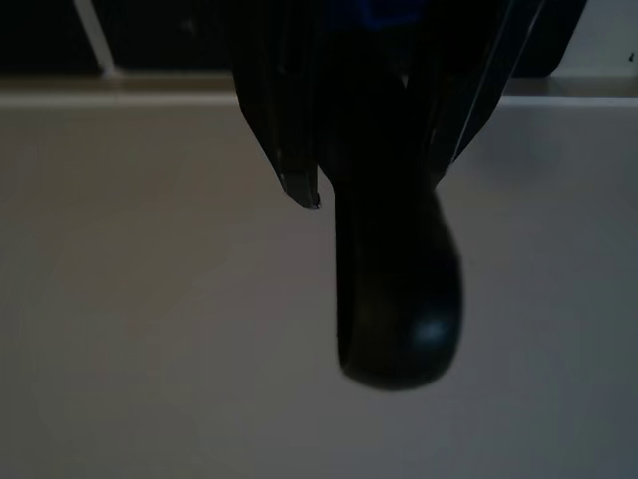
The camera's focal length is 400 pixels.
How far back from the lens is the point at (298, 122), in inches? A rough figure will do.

about 3 inches

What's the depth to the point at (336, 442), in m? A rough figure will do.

about 0.37 metres

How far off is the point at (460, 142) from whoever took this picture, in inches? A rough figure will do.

about 3 inches

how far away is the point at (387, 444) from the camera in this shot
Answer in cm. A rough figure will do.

about 37 centimetres

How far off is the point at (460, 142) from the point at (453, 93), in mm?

about 12 millimetres

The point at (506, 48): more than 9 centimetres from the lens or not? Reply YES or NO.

NO

